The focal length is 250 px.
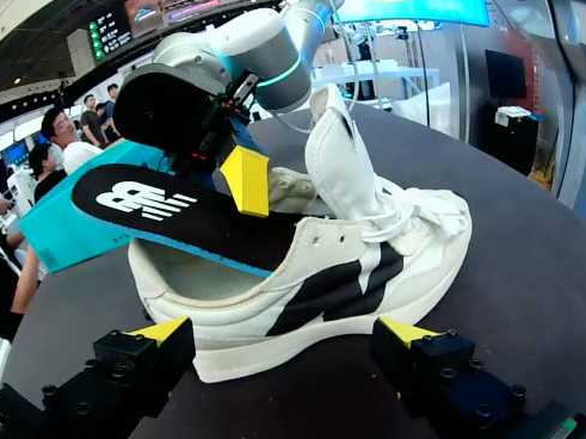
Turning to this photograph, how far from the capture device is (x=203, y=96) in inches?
6.95

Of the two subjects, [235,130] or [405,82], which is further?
[405,82]

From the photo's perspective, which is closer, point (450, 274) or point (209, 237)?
point (209, 237)

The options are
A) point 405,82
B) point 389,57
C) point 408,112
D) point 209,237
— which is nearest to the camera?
point 209,237

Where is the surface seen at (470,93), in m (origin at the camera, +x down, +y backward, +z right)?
(-0.861, -1.244, 1.215)

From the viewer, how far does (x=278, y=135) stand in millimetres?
681

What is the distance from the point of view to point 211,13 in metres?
4.929

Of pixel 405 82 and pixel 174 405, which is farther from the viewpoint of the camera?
pixel 405 82

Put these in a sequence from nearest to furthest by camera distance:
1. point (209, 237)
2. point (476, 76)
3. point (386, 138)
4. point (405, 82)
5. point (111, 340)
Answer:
point (111, 340)
point (209, 237)
point (386, 138)
point (476, 76)
point (405, 82)

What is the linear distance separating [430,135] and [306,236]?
0.507 meters

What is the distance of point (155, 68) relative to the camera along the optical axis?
0.483ft

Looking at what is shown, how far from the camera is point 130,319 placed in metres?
0.230

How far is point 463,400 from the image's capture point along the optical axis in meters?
0.039

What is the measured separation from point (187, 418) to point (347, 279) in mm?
163

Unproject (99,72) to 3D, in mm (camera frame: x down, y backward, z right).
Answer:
(-4371, -4775, -5575)

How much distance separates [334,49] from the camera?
457.8cm

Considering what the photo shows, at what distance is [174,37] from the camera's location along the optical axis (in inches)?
9.60

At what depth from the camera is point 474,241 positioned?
225mm

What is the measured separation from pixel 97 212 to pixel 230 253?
0.076 meters

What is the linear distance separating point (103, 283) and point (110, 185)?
0.892ft

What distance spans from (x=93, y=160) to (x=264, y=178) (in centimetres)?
73.9

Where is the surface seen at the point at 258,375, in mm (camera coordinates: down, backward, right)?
(119, -166, -26)

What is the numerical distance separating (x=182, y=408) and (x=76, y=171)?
0.702 metres
